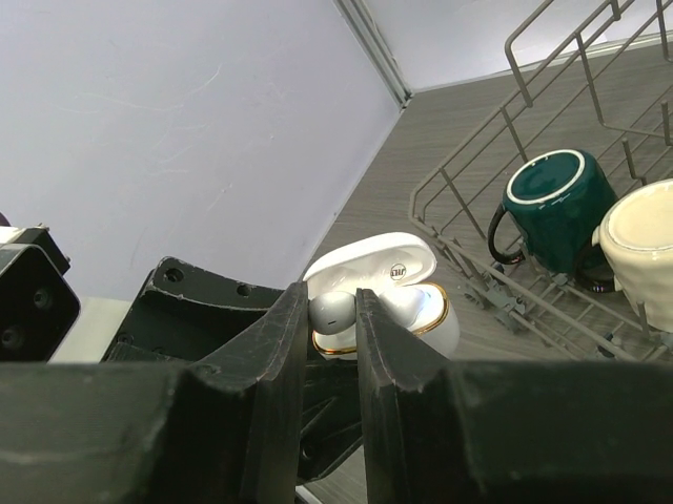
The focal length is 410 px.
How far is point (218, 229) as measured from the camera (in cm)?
66.9

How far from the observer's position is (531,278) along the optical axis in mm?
418

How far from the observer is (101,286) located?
0.57 meters

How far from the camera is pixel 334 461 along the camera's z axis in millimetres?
175

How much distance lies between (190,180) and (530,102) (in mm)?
476

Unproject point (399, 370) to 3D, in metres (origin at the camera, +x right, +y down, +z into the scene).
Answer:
(0.011, 0.022, 0.077)

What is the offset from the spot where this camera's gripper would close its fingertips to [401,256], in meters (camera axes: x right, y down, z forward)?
(0.026, -0.016, 0.004)

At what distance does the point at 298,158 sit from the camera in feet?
2.48

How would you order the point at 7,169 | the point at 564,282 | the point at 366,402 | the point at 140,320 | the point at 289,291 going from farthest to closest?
the point at 7,169 → the point at 564,282 → the point at 140,320 → the point at 289,291 → the point at 366,402

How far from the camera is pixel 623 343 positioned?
34.2cm

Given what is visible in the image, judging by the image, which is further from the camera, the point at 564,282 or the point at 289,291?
the point at 564,282

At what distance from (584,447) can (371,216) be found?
0.66 m

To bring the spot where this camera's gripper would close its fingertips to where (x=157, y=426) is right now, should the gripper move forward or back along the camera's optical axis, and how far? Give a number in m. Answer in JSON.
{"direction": "back", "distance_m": 0.111}

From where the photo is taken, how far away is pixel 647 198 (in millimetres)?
301

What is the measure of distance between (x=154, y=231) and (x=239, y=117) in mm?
230

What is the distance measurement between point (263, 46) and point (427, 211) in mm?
391

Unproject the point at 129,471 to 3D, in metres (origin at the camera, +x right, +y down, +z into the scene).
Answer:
(-0.017, 0.018, 0.034)

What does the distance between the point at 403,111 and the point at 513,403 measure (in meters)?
0.90

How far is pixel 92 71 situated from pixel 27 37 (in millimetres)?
70

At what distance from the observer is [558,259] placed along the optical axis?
378 mm

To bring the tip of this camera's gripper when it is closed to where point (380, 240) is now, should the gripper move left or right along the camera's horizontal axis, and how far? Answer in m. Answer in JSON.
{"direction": "right", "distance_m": 0.018}

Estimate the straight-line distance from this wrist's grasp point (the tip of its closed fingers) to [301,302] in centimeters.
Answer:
2.0

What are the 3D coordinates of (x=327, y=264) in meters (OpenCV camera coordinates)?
(-0.004, 0.005, 0.157)

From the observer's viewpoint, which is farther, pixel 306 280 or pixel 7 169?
pixel 7 169

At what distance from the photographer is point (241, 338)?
0.321 feet

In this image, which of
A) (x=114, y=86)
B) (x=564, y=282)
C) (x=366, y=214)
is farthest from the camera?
(x=366, y=214)
